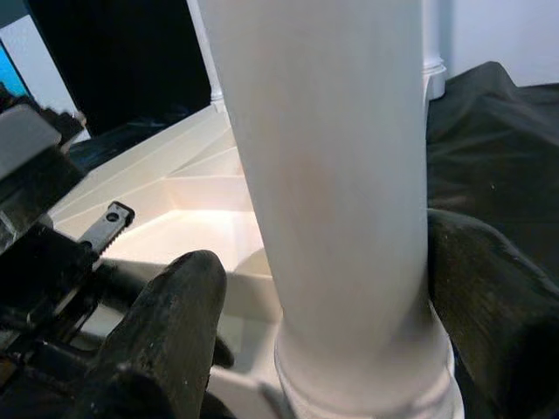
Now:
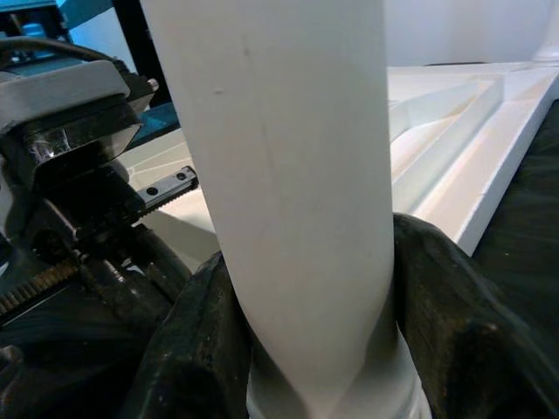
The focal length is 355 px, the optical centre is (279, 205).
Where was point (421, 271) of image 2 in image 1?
on the gripper
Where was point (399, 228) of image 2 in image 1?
on the gripper
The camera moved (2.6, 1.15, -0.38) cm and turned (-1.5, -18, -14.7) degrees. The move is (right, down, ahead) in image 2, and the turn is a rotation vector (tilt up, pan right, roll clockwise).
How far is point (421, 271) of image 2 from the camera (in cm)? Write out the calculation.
Same point in image 1: it moves with the camera, so can't triangulate
Estimated depth ≈ 6.5 cm
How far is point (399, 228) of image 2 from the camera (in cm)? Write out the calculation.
Same point in image 1: it moves with the camera, so can't triangulate
Estimated depth ≈ 7.6 cm
